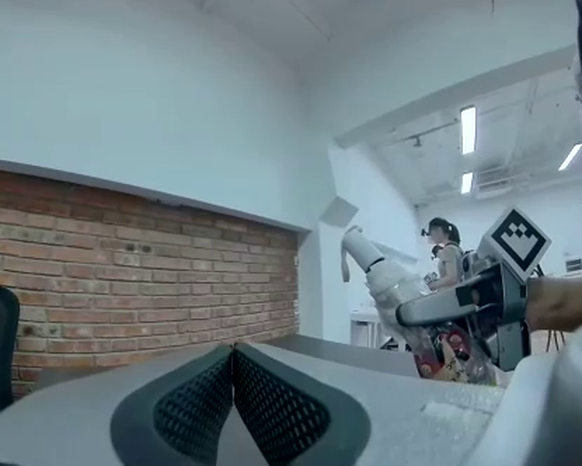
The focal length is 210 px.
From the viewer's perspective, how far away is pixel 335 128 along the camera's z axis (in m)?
1.68

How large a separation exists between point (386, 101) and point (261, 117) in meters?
0.93

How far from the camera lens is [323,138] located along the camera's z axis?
5.354 feet

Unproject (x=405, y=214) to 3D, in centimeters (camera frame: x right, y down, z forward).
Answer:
(268.3, -43.3, 488.9)

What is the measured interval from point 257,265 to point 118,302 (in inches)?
31.70

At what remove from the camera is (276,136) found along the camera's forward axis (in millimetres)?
1461

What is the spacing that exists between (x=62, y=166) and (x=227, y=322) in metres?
1.06

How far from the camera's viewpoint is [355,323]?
212.8 centimetres

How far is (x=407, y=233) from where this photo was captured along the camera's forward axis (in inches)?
181.72

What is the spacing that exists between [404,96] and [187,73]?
144.8cm

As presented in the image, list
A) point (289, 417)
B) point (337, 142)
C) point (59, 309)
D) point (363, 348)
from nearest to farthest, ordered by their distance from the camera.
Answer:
point (289, 417)
point (59, 309)
point (363, 348)
point (337, 142)

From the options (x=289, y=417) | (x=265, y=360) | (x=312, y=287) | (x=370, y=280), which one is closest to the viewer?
(x=289, y=417)

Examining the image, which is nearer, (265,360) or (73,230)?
(265,360)

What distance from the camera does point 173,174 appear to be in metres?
0.81

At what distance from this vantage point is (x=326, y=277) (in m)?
1.52

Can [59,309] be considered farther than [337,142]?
No

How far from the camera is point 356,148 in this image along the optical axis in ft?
10.05

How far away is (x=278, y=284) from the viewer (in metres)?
1.41

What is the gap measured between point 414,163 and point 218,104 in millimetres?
4458

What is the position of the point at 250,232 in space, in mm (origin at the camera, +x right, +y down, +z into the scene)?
(-248, -4, 1292)

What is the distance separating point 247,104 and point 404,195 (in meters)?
5.02

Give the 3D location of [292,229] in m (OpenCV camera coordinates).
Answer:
(0.011, -0.025, 1.519)

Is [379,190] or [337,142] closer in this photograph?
[337,142]
